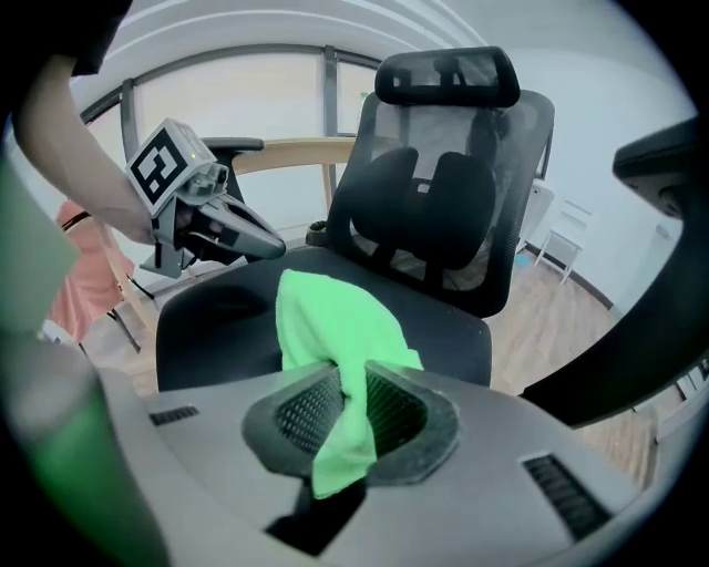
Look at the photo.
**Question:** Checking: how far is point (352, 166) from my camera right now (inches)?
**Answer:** 15.0 inches

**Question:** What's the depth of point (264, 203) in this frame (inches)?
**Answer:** 55.2 inches

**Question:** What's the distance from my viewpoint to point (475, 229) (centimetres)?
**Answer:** 24.9 centimetres

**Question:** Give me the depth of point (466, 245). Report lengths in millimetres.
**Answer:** 268 millimetres

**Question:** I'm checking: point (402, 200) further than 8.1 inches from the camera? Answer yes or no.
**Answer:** Yes

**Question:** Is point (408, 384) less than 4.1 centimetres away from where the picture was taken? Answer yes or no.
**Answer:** No

